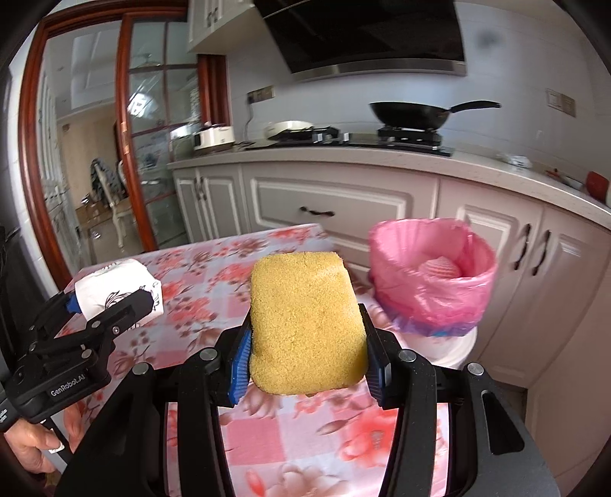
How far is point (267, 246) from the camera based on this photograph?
1.773 ft

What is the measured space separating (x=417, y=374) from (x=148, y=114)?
1.863m

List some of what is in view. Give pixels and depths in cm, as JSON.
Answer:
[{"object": "pink-lined bin", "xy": [432, 283], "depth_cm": 27.8}, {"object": "sponge", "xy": [306, 321], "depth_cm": 9.5}]

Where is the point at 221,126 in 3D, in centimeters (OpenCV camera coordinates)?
(-56.0, -82.4, 131.2)

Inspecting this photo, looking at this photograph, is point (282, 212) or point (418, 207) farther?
point (282, 212)

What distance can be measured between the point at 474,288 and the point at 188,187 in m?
1.410

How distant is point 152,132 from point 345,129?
1.304 metres

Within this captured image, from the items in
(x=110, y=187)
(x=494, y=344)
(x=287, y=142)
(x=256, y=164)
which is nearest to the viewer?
(x=494, y=344)

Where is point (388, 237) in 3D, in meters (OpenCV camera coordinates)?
(0.163, -0.030, 0.452)

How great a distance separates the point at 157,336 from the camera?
11.81 inches

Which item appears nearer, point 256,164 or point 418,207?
point 418,207

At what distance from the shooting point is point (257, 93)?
1.320 m

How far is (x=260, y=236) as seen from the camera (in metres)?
0.596

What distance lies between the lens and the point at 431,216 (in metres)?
0.542

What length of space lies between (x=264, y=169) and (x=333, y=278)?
0.791m

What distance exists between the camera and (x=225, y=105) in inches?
58.60

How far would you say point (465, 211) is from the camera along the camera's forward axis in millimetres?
481

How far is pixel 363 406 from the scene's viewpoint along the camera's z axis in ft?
0.679
